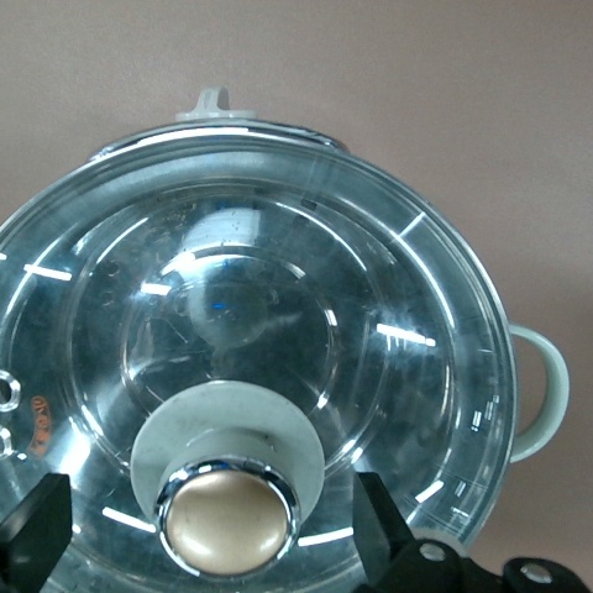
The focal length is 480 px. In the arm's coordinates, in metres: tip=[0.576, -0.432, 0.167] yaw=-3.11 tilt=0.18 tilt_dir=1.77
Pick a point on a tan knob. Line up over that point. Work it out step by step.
Tan knob: at (227, 521)
Going straight down, the gripper lands at: (213, 482)
Offset right in the picture ≈ 0.005 m
Offset up in the picture ≈ 0.006 m, ignoring height (the point only appears below the landing spot because of the viewpoint)
Picture right, in the arm's axes = (cos(yaw), sin(yaw)) = (cos(-3.11), sin(-3.11)) = (-1.000, -0.032)
Picture up, in the arm's axes = (-sin(yaw), cos(yaw)) = (0.032, -1.000)
Move = offset right × picture right + offset up × picture up = 0.005 × (-1.000, -0.032) + 0.006 × (0.032, -1.000) = (-0.005, -0.006) m
Target = tip + move = (0.576, -0.432) + (-0.005, -0.006) = (0.571, -0.438) m
Length of the move = √((-0.005)² + (-0.006)²) = 0.008 m
Lined up before the move (within 0.02 m)? 0.008 < 0.02, so yes
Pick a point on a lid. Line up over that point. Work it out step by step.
Lid: at (221, 250)
Going straight down, the gripper lands at: (213, 482)
Offset right in the picture ≈ 0.004 m
Offset up in the picture ≈ 0.074 m
Picture right, in the arm's axes = (cos(yaw), sin(yaw)) = (cos(-3.11), sin(-3.11)) = (-1.000, -0.032)
Picture up, in the arm's axes = (-sin(yaw), cos(yaw)) = (0.032, -1.000)
Move = offset right × picture right + offset up × picture up = 0.004 × (-1.000, -0.032) + 0.074 × (0.032, -1.000) = (-0.002, -0.074) m
Target = tip + move = (0.576, -0.432) + (-0.002, -0.074) = (0.574, -0.506) m
Length of the move = √((-0.002)² + (-0.074)²) = 0.074 m
Lined up before the move (within 0.02 m)? 0.074 ≥ 0.02, so no
